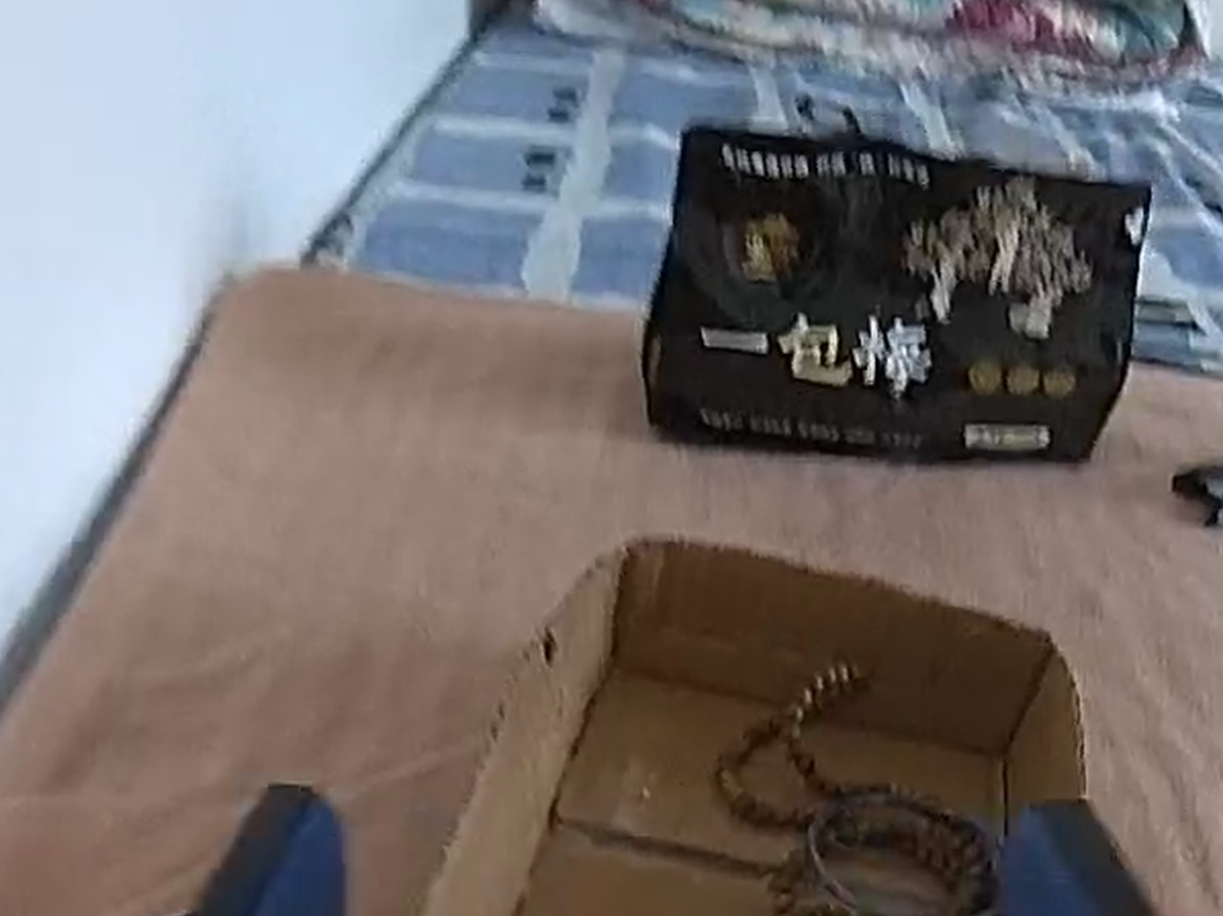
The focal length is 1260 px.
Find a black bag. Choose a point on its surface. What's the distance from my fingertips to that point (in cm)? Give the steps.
Where the fingertips would meet: at (663, 820), depth ≈ 13.1 cm
Black bag: at (859, 293), depth ≈ 57.8 cm
Forward = object depth − fingertip depth = 57.8 − 13.1 = 44.7 cm
Right of the fingertips ≈ 9.1 cm
Down from the fingertips ≈ -12.7 cm
Distance = √(forward² + right² + down²) = √(44.7² + 9.1² + (-12.7)²) = 47.4 cm
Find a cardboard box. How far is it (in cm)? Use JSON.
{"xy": [598, 847], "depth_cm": 40.2}
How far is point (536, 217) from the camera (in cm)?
84.7
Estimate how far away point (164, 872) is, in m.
0.371
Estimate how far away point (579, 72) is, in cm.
112.8
